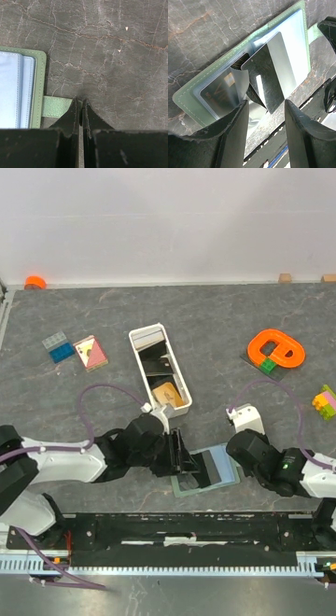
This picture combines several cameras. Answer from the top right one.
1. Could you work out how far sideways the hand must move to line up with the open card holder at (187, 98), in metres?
0.060 metres left
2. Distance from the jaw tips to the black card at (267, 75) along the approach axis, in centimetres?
approximately 2.9 centimetres
